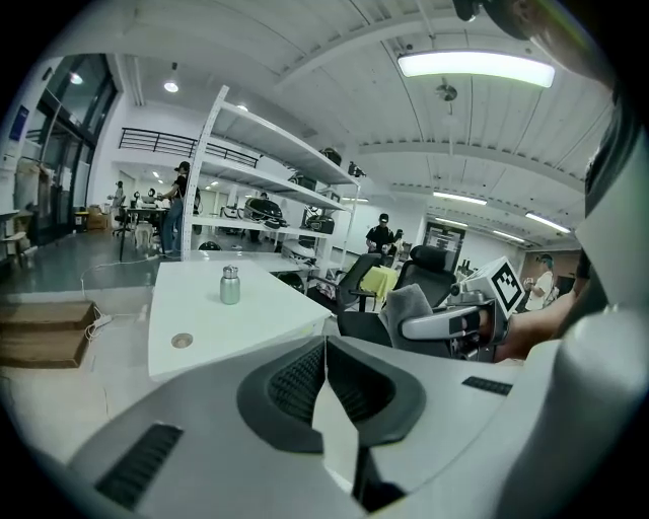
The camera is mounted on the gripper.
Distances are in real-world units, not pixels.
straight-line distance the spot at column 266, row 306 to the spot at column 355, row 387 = 55.4 centimeters
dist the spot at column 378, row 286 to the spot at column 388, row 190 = 341.5 centimeters
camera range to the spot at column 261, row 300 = 59.6 centimeters
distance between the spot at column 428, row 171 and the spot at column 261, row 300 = 399.2 centimeters
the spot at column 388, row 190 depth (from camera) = 418.1 centimeters
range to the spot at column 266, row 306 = 56.0 centimeters
